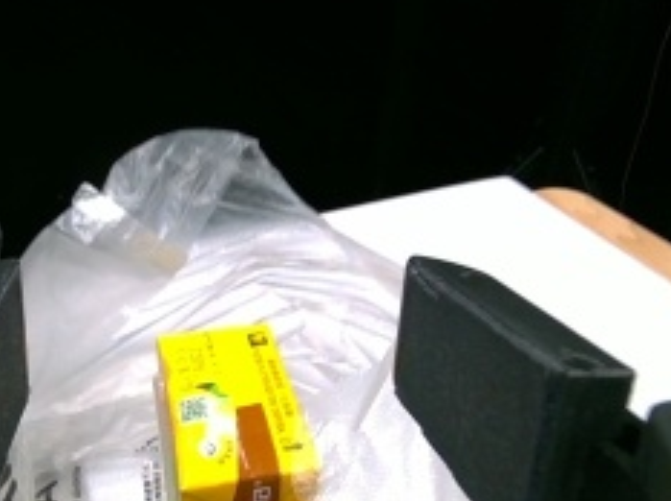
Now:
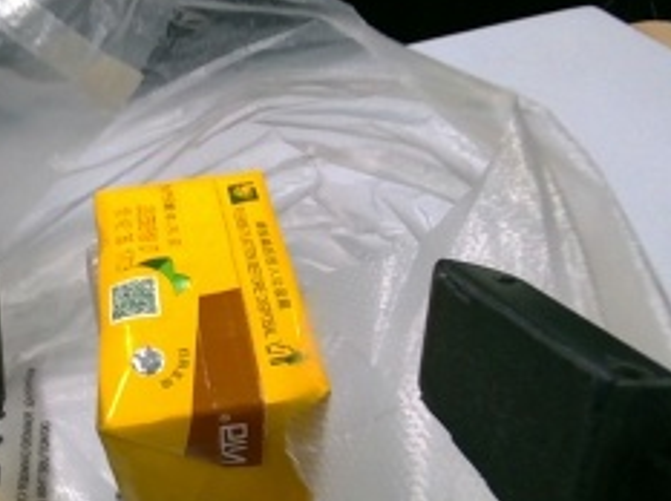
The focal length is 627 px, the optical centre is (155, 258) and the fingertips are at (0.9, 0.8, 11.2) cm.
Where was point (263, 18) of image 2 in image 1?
[266, 218]
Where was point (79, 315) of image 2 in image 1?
[116, 423]
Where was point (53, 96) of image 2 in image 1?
[131, 268]
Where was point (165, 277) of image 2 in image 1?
[213, 396]
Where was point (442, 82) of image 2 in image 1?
[382, 267]
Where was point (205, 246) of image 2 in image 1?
[237, 375]
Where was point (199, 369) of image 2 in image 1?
[239, 452]
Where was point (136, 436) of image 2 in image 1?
[203, 494]
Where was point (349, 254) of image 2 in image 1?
[326, 378]
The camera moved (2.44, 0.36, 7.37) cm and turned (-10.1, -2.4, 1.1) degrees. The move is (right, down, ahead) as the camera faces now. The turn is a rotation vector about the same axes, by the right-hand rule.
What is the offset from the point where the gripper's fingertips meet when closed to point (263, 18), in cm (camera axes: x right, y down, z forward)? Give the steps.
In image 1: (266, 218)
Lens distortion: small
With the camera's turn undone = (266, 218) rotated by (10.1, 2.4, -1.1) degrees = (295, 101)
Shift in y = 101 - 18 = 83 px
Pixels from centre = 101 - 258 = -157 px
Depth = (focal length · move down - pixels from centre · move ahead) / shift = (627 · 0.36 - (-157) · 7.37) / 83 = (225.72 - (-1157.09)) / 83 = 1382.81 / 83 = 16.7 cm
Right of the camera = (x - centre x) · depth / focal length = (263 - 155) · 16.7 / 627 = 2.9 cm
Down from the camera = (y - centre y) · depth / focal length = (18 - 258) · 16.7 / 627 = -6.4 cm
From the fingertips = (right, down, depth) - fingertips = (2.9, -6.4, 16.7) - (0.9, 0.8, 11.2) = (2.0, -7.2, 5.5) cm
Between the fingers? no
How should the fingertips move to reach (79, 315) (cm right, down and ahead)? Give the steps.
In image 1: (116, 423)
Lens distortion: small
With the camera's turn undone = (116, 423) rotated by (10.1, 2.4, -1.1) degrees = (145, 309)
Shift in x = 145 - 79 = 66 px
Pixels from centre = 145 - 155 = -10 px
Depth = (focal length · move right - pixels from centre · move ahead) / shift = (627 · 2.44 - (-10) · 7.37) / 66 = (1529.88 - (-73.7)) / 66 = 1603.58 / 66 = 24.3 cm
Right of the camera = (x - centre x) · depth / focal length = (79 - 155) · 24.3 / 627 = -2.9 cm
Down from the camera = (y - centre y) · depth / focal length = (315 - 258) · 24.3 / 627 = 2.2 cm
From the fingertips = (right, down, depth) - fingertips = (-2.9, 2.2, 24.3) - (0.9, 0.8, 11.2) = (-3.8, 1.4, 13.1) cm
Between the fingers? no
